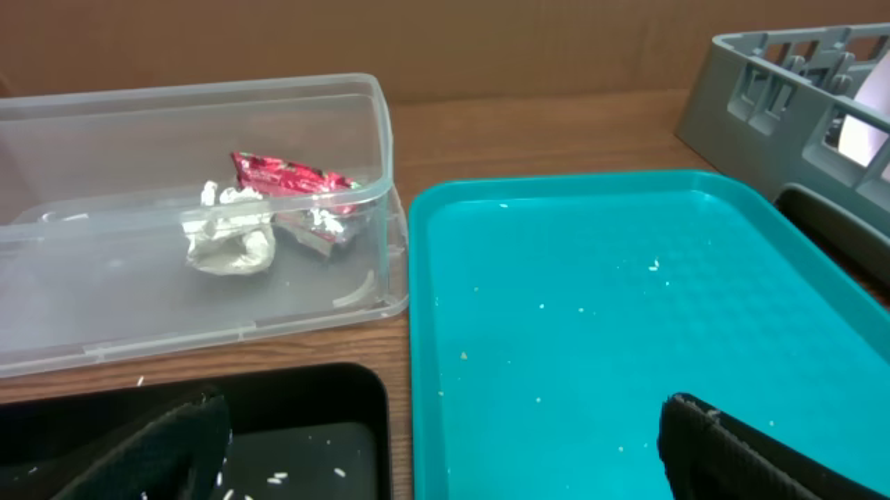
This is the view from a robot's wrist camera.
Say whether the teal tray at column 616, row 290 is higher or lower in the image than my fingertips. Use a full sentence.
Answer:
In the image, the teal tray at column 616, row 290 appears higher than the fingertips.
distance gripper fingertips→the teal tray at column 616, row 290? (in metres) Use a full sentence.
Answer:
The straight-line distance between the gripper tips and the teal tray is 0.256 m.
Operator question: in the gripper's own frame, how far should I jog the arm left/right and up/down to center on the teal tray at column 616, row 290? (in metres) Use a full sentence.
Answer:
Move the gripper 0.121 m to the right and 0.094 m down.
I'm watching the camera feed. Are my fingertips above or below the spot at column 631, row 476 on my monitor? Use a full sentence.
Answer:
The fingertips appear above the spot at column 631, row 476 in the shot.
